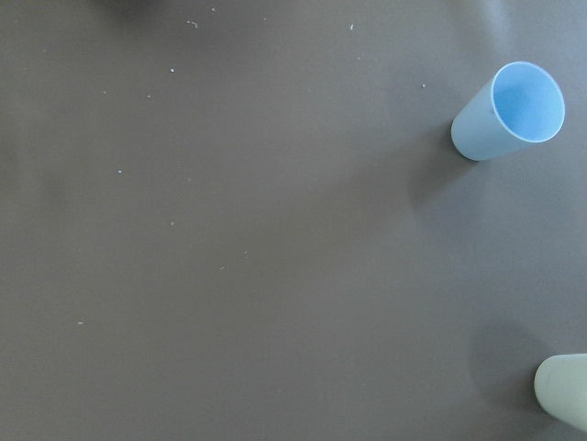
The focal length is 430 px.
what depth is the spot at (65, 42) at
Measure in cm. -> 39.7cm
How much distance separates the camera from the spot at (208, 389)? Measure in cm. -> 35.9cm
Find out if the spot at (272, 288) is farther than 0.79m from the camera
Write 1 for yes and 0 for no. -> 0
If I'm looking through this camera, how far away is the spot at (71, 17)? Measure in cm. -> 40.3cm
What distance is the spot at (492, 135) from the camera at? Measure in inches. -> 15.4in
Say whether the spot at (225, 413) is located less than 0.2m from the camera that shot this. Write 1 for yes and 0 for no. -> 0
